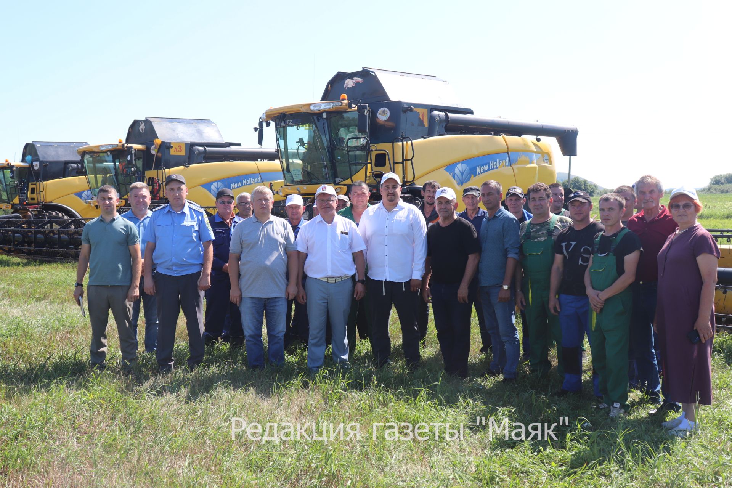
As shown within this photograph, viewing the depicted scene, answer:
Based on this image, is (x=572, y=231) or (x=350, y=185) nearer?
(x=572, y=231)

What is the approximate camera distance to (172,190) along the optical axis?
5152 mm

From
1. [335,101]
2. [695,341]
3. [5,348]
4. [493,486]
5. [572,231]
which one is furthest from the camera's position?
[335,101]

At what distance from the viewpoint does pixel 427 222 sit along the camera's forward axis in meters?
6.56

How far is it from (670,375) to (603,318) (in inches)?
23.6

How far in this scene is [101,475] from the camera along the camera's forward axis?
328 centimetres

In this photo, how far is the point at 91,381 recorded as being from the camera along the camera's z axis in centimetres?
475

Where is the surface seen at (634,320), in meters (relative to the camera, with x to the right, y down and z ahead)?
(2.26, 0.64, 4.85)

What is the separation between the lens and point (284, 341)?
6.20 m

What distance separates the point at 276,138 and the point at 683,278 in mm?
8128

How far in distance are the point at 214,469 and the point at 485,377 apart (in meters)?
2.74

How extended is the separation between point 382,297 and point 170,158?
477 inches

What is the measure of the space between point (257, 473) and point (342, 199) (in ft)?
11.2

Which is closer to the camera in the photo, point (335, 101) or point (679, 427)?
point (679, 427)

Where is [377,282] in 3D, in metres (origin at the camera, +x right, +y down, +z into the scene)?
(0.11, 0.36, 5.32)

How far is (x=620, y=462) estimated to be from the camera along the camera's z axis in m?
3.65

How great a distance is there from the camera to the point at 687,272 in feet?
13.3

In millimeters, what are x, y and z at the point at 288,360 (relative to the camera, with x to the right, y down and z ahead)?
(-755, 1135, 5641)

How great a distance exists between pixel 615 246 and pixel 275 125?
7530mm

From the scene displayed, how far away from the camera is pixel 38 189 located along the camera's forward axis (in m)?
18.8

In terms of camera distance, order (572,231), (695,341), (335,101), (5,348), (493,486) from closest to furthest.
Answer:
(493,486) < (695,341) < (572,231) < (5,348) < (335,101)

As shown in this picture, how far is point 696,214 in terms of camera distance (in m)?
4.21

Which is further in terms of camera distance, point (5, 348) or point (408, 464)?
point (5, 348)
